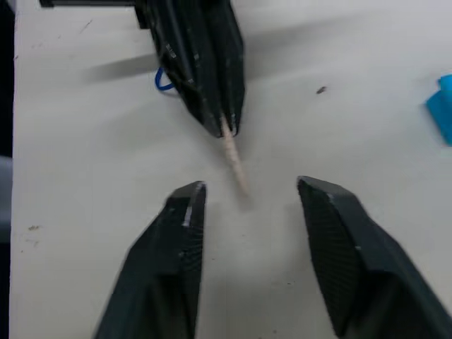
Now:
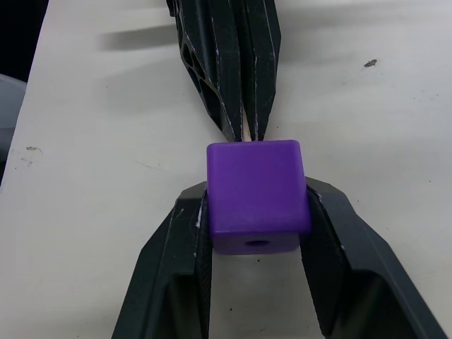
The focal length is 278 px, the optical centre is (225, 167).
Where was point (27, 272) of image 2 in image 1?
out of view
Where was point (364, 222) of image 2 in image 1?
on the gripper
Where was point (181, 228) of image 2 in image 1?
on the gripper
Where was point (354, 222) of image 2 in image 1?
on the gripper
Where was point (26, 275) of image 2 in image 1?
out of view
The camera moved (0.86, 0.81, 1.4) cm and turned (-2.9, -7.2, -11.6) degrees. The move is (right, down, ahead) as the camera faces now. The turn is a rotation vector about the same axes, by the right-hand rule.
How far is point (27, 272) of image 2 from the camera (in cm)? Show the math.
Match in image 1: out of view, so can't triangulate
Depth ≈ 9.2 cm
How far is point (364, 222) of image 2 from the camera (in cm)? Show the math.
Match in image 1: it moves with the camera, so can't triangulate
Depth ≈ 6.6 cm
